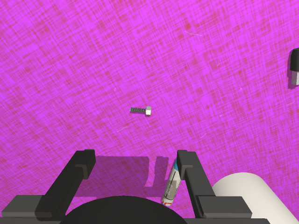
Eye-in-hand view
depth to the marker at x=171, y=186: 22 centimeters
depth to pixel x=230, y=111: 20 centimeters
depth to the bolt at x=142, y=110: 19 centimeters
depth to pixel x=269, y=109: 20 centimeters
